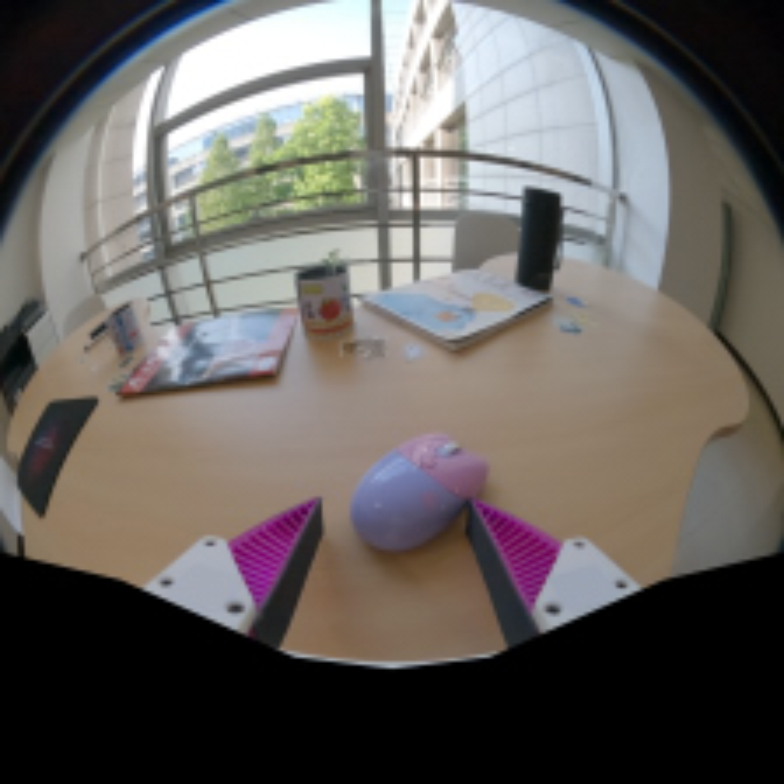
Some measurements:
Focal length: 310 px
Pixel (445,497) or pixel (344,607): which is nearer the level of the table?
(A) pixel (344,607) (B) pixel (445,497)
A
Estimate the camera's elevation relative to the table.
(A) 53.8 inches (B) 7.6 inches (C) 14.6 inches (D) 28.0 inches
B
